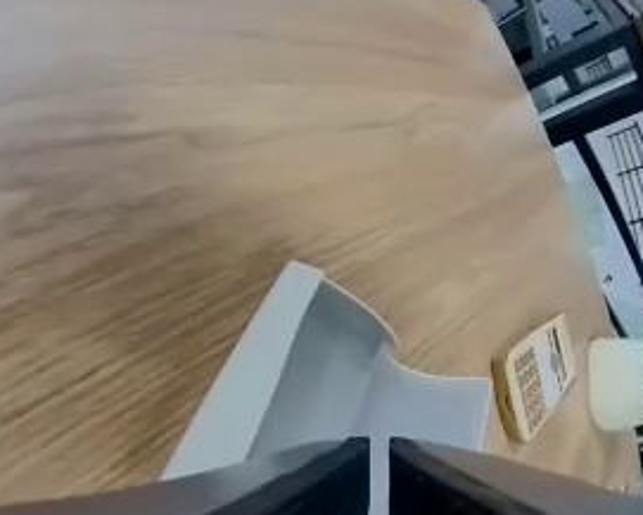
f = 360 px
**Question:** How far does the spot at pixel column 290, row 145 lie from the point of view of this shot? Roughly is fine.
**Answer:** 184 mm

**Question:** What's the distance from my viewpoint to the spot at pixel column 167, row 176? Roughly is fine.
**Answer:** 144 mm

**Question:** distance camera the spot at pixel column 293, row 430
Roughly is fine.
**Answer:** 149 mm

**Question:** How far away does the spot at pixel column 129, row 269 sit from the point where this was shot? Roughly is fine.
**Answer:** 127 mm

**Question:** please estimate depth for the spot at pixel column 174, row 105
Roughly is fine.
**Answer:** 152 mm

**Question:** How far are the spot at pixel column 167, row 176 and the spot at pixel column 129, row 269 from each other? Roughly is fine.
**Answer:** 41 mm

**Question:** The spot at pixel column 214, row 169 and the spot at pixel column 568, row 414: which one is nearer to the camera?
**Answer:** the spot at pixel column 214, row 169

**Question:** Can you measure the spot at pixel column 293, row 430 to the spot at pixel column 568, row 414? Roughly is fine.
**Answer:** 338 mm

